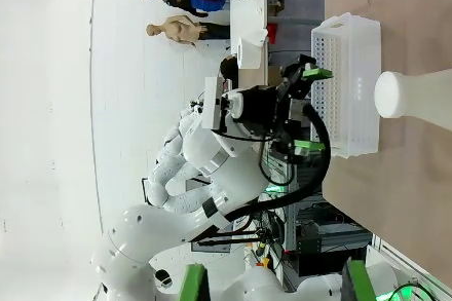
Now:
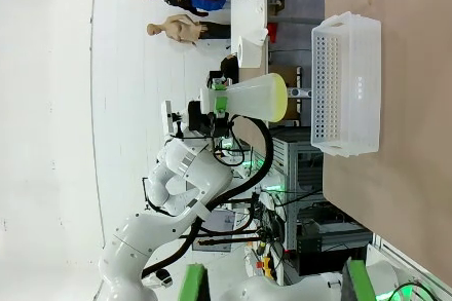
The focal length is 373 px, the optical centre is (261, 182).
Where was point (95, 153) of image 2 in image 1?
[94, 154]
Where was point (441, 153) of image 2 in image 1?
[440, 154]
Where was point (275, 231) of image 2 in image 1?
[275, 232]
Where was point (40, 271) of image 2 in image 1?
[40, 272]
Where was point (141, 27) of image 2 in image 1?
[140, 27]
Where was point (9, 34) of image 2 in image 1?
[9, 35]
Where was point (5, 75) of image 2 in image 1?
[5, 76]
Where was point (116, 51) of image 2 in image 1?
[116, 52]
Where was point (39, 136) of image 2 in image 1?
[39, 136]
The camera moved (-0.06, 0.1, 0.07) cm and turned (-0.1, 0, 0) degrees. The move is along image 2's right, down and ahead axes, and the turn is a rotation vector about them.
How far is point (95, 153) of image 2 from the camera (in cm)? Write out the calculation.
Match in image 1: (94, 154)
Lens distortion: too large to triangulate
Depth ≈ 409.6 cm
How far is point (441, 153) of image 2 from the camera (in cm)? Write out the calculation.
Match in image 1: (440, 154)
Lens distortion: too large to triangulate
Depth ≈ 54.1 cm
